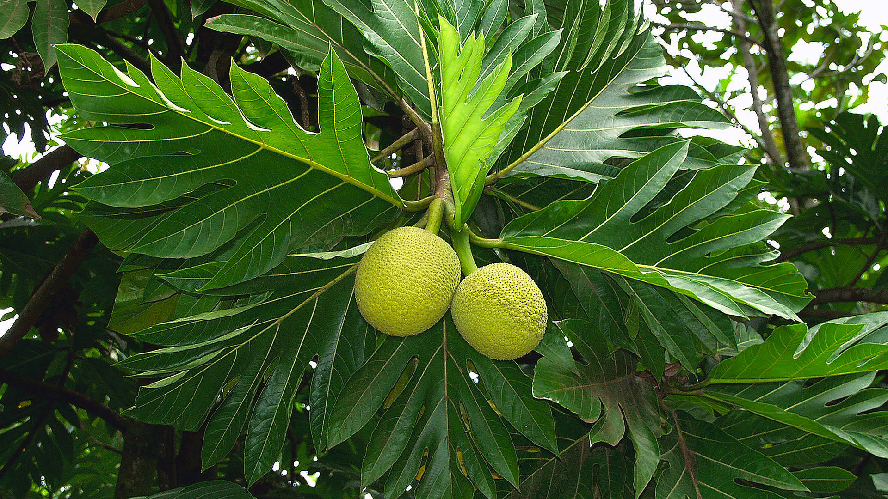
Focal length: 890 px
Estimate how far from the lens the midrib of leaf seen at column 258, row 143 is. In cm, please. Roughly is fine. Maybe 108 cm.
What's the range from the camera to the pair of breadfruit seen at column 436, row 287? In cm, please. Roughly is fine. 112 cm.
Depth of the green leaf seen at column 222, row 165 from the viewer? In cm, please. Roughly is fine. 109 cm.
